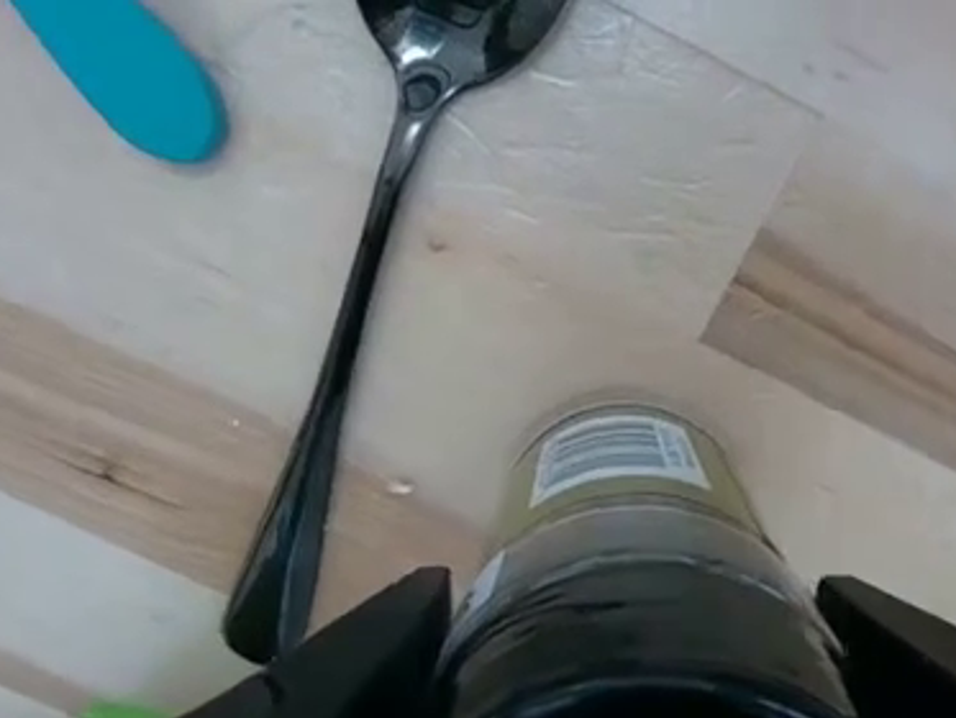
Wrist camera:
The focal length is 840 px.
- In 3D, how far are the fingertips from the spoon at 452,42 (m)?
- 0.099 meters
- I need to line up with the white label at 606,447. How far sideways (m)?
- Left 0.004 meters
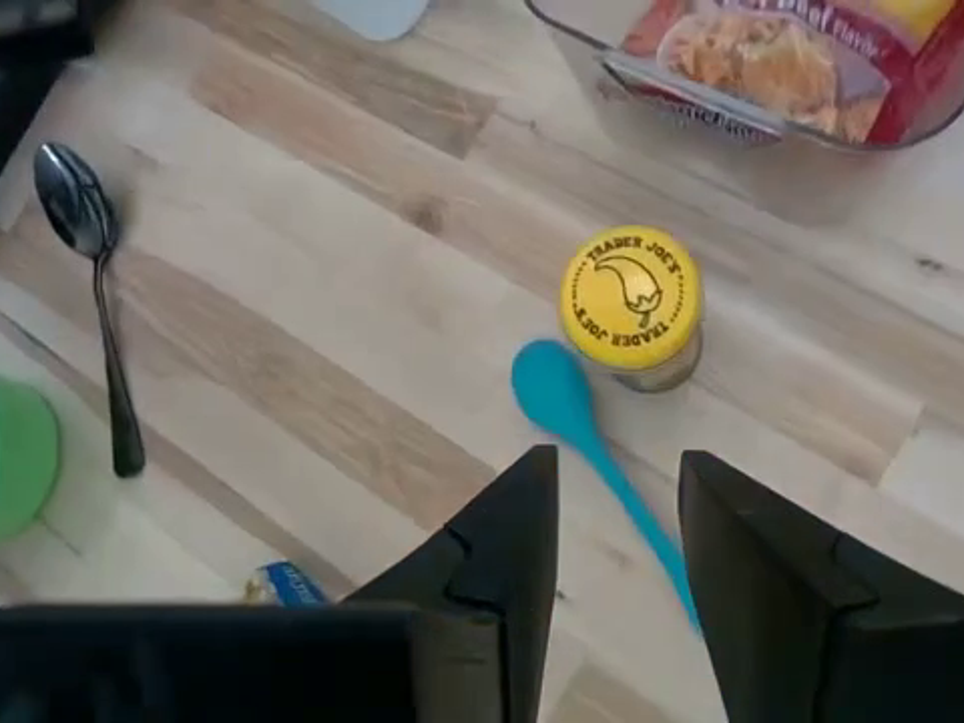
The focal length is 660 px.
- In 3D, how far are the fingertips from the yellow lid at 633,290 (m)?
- 0.117 meters
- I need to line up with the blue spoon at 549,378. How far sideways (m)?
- Left 0.017 meters
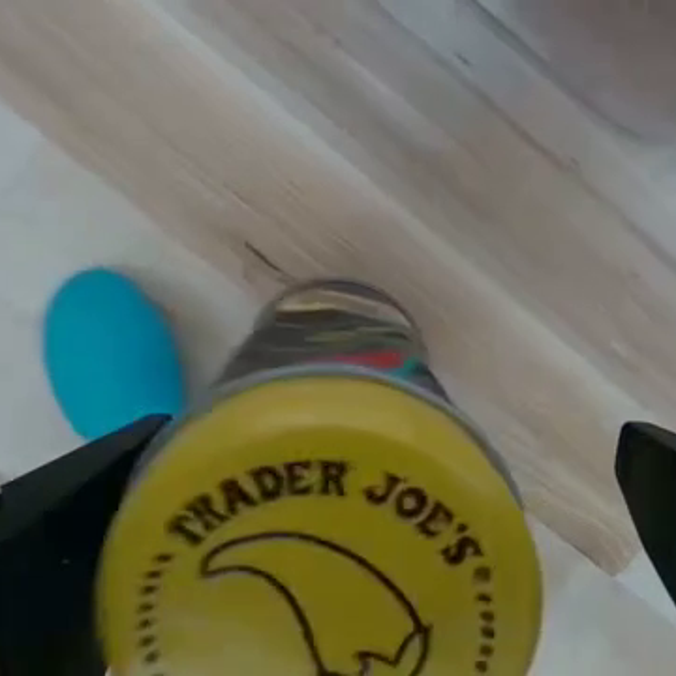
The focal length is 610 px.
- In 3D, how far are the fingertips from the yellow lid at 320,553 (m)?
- 0.050 meters
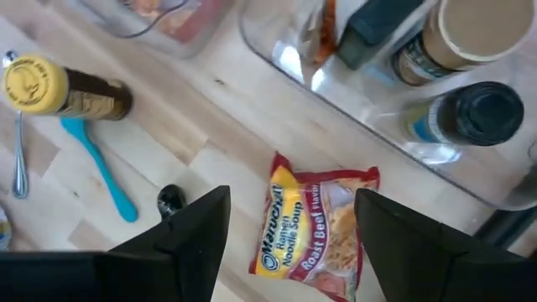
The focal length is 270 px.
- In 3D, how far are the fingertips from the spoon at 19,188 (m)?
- 0.413 meters
